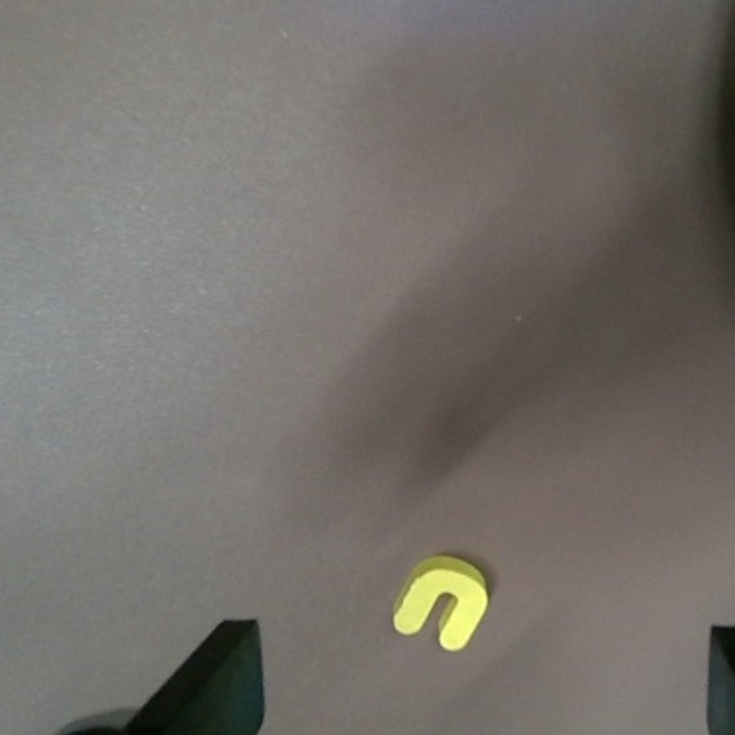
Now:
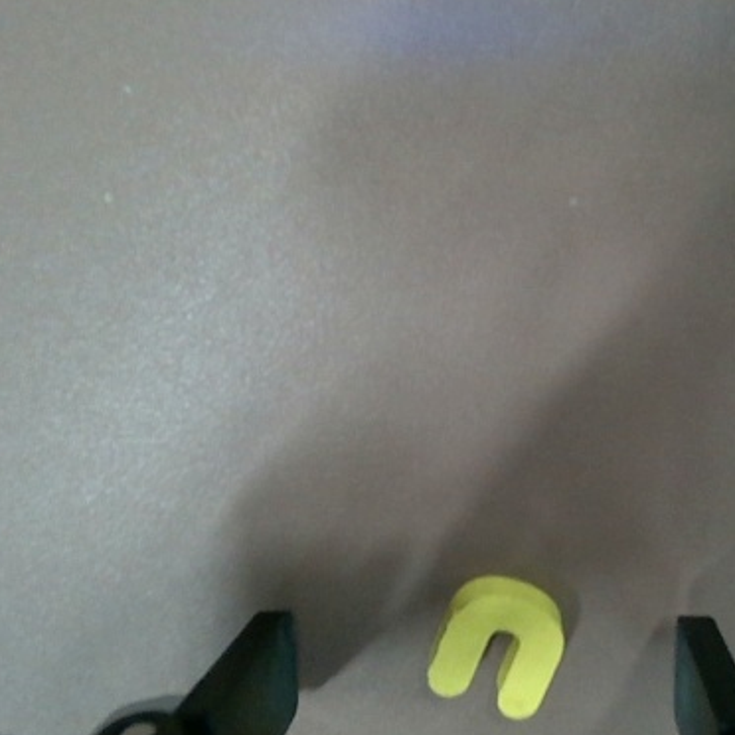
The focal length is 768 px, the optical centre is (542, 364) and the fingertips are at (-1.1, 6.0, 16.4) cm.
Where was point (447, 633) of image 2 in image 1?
[409, 592]
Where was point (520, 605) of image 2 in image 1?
[460, 576]
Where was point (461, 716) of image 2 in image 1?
[413, 648]
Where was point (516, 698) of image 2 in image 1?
[452, 636]
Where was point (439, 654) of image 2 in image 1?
[403, 606]
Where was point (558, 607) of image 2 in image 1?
[484, 578]
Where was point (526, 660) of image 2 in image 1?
[461, 612]
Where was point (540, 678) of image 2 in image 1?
[469, 624]
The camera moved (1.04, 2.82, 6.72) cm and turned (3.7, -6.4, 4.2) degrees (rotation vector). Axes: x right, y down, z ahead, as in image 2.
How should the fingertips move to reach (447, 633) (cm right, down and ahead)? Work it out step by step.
Match in image 1: (409, 592)
Lens distortion: small
Without the rotation = (409, 592) rotated by (-3.7, 6.4, -4.2) degrees = (513, 650)
Disparity in x = 513 - 447 = 66 px
Pixels from centre = 513 - 542 = -29 px
Depth = (focal length * move right - pixels from centre * move ahead) / disparity = (768 * 1.04 - (-29) * 6.72) / 66 = (798.72 - (-194.88)) / 66 = 993.6 / 66 = 15.1 cm
Right of the camera = (x - centre x) * depth / focal length = (447 - 542) * 15.1 / 768 = -1.9 cm
Down from the camera = (y - centre y) * depth / focal length = (633 - 364) * 15.1 / 768 = 5.3 cm
Offset = (right, down, depth) - fingertips = (-1.9, 5.3, 15.1) - (-1.1, 6.0, 16.4) = (-0.8, -0.7, -1.3) cm
Between the fingers? yes
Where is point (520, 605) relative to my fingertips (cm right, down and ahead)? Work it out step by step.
Match in image 1: (460, 576)
Lens distortion: small
Without the rotation = (460, 576) rotated by (-3.7, 6.4, -4.2) degrees = (563, 632)
Disparity in x = 563 - 520 = 43 px
Pixels from centre = 563 - 542 = 21 px
Depth = (focal length * move right - pixels from centre * move ahead) / disparity = (768 * 1.04 - 21 * 6.72) / 43 = (798.72 - 141.12) / 43 = 657.6 / 43 = 15.3 cm
Right of the camera = (x - centre x) * depth / focal length = (520 - 542) * 15.3 / 768 = -0.4 cm
Down from the camera = (y - centre y) * depth / focal length = (605 - 364) * 15.3 / 768 = 4.8 cm
Offset = (right, down, depth) - fingertips = (-0.4, 4.8, 15.3) - (-1.1, 6.0, 16.4) = (0.7, -1.2, -1.1) cm
Between the fingers? maybe
